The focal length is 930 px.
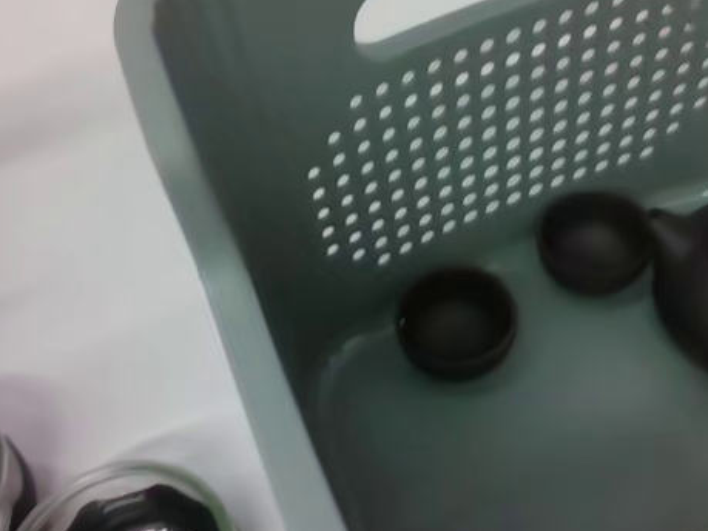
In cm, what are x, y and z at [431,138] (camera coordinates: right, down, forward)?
(2.8, -4.7, 34.2)

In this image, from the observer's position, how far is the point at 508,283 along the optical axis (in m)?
0.404

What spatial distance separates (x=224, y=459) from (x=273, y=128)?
14.0 cm

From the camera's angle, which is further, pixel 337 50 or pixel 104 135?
pixel 104 135

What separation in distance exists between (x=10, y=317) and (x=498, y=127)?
23.5 cm

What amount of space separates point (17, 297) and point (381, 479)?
19.4cm

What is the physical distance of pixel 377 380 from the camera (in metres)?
0.385

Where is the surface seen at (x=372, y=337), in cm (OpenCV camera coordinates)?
(0.8, 3.1, 39.8)

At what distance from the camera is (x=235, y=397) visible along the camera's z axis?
389 mm

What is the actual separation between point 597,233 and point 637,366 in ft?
0.199

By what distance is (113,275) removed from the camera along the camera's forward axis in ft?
1.439

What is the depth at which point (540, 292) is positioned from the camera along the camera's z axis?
40.0cm

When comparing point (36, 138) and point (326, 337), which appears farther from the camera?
point (36, 138)

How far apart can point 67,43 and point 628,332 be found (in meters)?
0.360

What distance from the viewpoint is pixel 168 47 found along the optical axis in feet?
0.807

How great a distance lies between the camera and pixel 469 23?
312 mm

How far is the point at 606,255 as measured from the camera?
0.391 meters

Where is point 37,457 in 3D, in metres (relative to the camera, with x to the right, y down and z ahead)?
(-0.126, 0.077, 0.384)

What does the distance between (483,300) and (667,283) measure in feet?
0.243

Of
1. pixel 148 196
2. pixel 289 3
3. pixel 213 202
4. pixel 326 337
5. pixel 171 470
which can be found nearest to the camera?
pixel 213 202

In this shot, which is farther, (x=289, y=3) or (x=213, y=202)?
(x=289, y=3)

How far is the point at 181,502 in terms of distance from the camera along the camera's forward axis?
337mm

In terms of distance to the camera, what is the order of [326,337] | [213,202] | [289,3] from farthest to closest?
[326,337] → [289,3] → [213,202]
